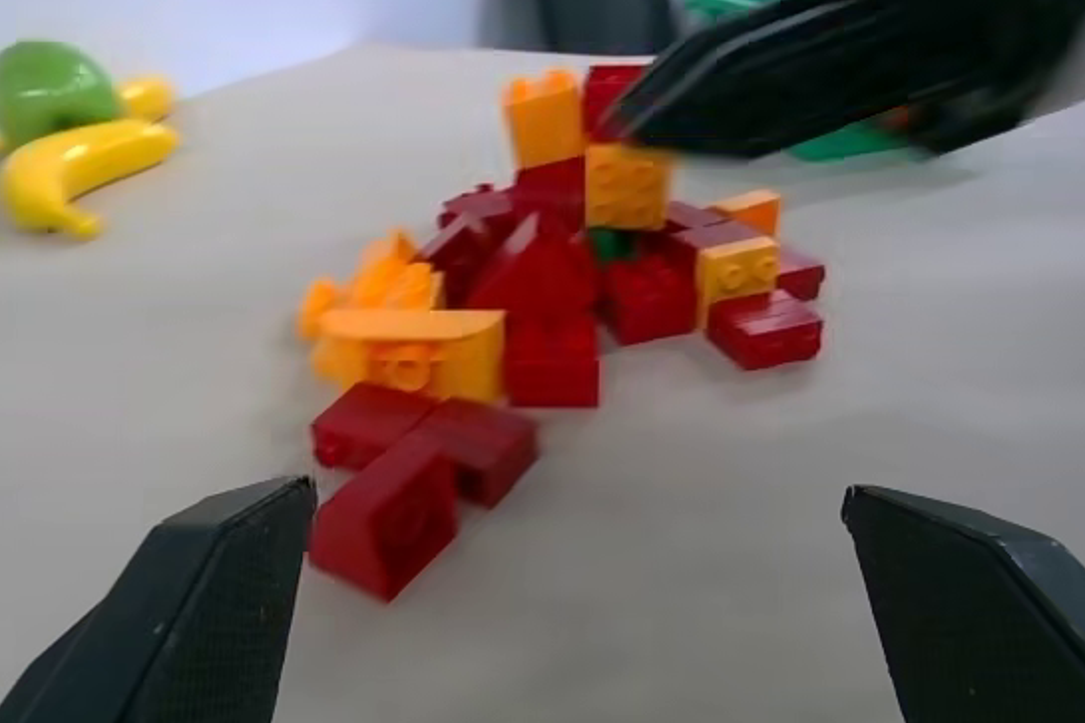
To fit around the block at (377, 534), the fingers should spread 0.041 m.
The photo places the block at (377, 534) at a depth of 0.186 m.
